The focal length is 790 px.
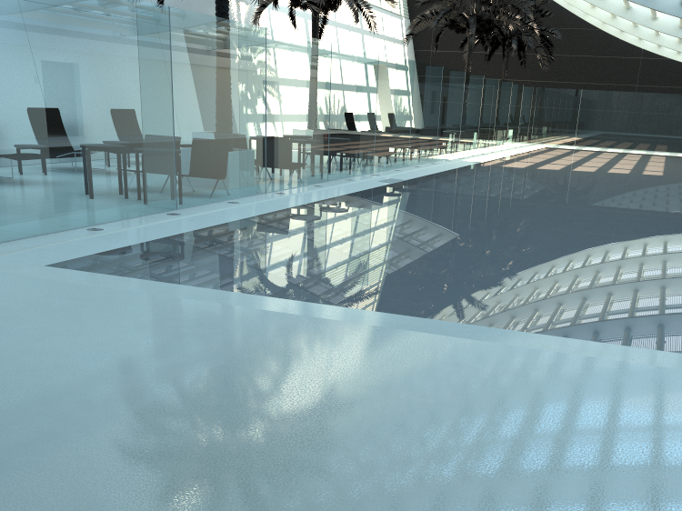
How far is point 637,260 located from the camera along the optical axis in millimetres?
9779

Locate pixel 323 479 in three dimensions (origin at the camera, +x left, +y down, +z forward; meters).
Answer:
(0.08, 1.01, 3.49)

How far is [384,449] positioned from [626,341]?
3.08 meters

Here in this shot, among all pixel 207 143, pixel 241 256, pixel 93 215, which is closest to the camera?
pixel 241 256

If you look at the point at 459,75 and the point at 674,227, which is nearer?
the point at 674,227

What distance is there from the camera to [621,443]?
13.2ft

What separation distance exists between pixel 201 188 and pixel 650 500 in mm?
9971

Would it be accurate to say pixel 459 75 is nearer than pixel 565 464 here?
No

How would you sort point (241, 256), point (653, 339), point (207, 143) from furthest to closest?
1. point (207, 143)
2. point (241, 256)
3. point (653, 339)

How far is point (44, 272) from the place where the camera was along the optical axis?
25.0ft

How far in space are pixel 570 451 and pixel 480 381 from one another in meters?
1.09

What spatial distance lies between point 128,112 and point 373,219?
12.2 ft

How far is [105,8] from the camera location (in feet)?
33.5

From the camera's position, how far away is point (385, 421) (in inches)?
166

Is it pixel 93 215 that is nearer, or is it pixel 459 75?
pixel 93 215

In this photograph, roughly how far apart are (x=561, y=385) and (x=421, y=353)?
1.02 m

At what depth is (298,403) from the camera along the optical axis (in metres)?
4.43

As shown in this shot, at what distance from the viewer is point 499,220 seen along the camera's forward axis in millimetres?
12799

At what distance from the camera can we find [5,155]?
8.82 m

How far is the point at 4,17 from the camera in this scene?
8761 millimetres

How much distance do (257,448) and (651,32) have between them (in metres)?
34.4

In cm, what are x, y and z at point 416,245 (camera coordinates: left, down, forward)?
(-95, -12, 1015)

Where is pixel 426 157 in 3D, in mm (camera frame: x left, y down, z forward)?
(-2514, -2775, 23943)
